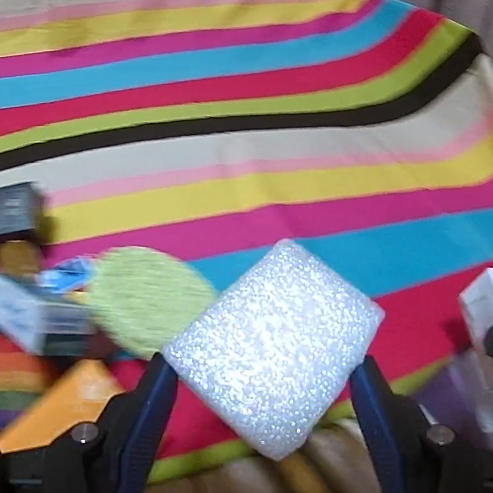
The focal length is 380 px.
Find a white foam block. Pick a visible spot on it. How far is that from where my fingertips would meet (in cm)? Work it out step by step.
Where the fingertips would meet: at (262, 365), depth ≈ 13.1 cm
White foam block: at (273, 349), depth ≈ 10.5 cm
Ahead = object depth - fingertip depth = 10.5 - 13.1 = -2.6 cm
Right of the fingertips ≈ 0.3 cm
Down from the fingertips ≈ -1.1 cm
Total distance = √(ahead² + right² + down²) = √((-2.6)² + 0.3² + (-1.1)²) = 2.8 cm
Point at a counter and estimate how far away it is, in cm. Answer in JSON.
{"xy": [197, 150], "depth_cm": 34.8}
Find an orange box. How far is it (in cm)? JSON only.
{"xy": [63, 410], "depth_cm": 12.9}
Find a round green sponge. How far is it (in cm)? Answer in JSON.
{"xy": [149, 300], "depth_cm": 18.4}
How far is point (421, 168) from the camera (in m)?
0.388
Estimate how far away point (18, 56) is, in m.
0.389
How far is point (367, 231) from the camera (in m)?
0.301
